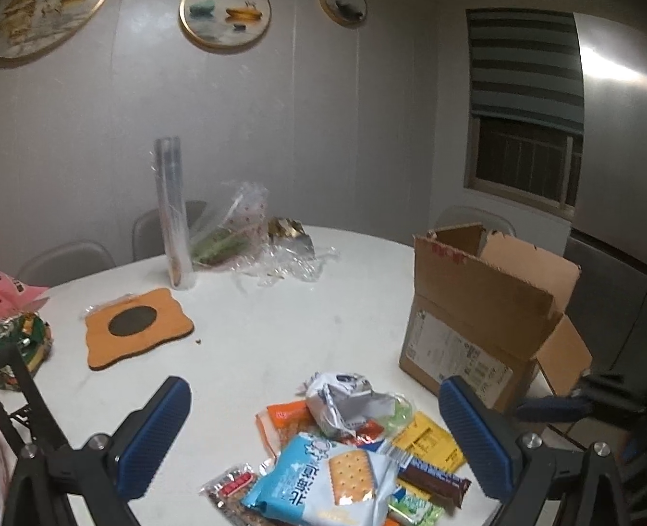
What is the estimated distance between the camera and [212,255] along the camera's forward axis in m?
0.628

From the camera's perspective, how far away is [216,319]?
0.459m

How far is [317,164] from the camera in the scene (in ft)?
4.702

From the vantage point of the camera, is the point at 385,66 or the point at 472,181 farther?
the point at 472,181

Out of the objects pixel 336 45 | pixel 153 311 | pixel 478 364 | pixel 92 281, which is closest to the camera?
pixel 478 364

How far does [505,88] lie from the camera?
143.6 centimetres

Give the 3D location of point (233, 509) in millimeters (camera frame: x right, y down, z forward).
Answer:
(-72, 196, 166)

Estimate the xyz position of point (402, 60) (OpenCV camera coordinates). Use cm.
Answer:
(50.6, -130.0, 150.7)

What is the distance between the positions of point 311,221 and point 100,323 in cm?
122.0

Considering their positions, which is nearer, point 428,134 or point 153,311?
point 153,311

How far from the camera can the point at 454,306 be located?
0.272 m

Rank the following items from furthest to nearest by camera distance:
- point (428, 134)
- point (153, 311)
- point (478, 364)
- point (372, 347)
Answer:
point (428, 134)
point (153, 311)
point (372, 347)
point (478, 364)

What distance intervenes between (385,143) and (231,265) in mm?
1404

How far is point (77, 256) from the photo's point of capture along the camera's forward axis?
68.8 cm

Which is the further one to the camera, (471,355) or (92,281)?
(92,281)

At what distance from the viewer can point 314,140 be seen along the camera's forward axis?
1.375 meters

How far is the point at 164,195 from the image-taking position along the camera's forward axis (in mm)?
478

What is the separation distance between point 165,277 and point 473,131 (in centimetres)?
208.2

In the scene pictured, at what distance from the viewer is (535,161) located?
5.020 ft

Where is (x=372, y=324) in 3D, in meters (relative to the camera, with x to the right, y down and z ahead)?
(0.079, 0.098, 0.462)

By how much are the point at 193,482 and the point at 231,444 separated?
0.197 ft

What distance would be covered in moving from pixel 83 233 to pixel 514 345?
126.6cm

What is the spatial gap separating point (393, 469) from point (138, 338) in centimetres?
40.0
